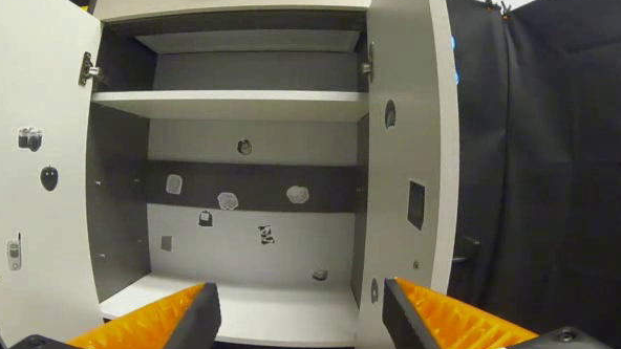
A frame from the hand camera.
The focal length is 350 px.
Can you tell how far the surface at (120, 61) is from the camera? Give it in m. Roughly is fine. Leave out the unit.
0.56
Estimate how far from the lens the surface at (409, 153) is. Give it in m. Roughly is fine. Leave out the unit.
0.30
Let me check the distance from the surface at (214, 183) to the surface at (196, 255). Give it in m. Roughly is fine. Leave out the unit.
0.21
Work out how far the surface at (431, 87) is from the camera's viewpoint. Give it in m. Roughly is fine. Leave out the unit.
0.24
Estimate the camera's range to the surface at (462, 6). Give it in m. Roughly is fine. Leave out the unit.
1.05
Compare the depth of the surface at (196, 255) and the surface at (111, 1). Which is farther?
surface at (196, 255)
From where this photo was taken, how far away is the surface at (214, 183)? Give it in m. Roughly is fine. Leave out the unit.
0.77
